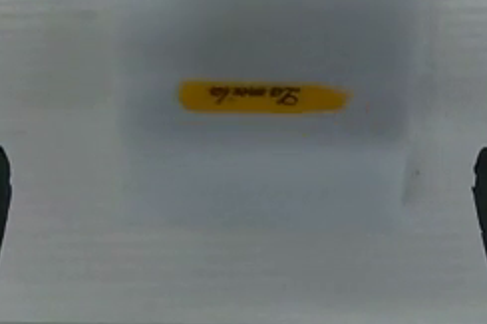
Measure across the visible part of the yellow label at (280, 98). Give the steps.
Actual size ≈ 4.3 cm
Edges: (179, 95), (346, 100)
Apparent size = √((346 - 179)² + (100 - 95)²) = 167 px
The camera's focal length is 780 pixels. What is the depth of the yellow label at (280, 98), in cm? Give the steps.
Distance from the camera = focal length × actual size / apparent size = 780 × 4.3 / 167 = 20.1 cm
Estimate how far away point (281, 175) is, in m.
0.211
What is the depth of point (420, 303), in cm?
22.6
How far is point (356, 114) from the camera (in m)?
0.203
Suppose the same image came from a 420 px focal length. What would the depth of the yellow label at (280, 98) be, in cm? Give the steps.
Distance from the camera = focal length × actual size / apparent size = 420 × 4.3 / 167 = 10.8 cm
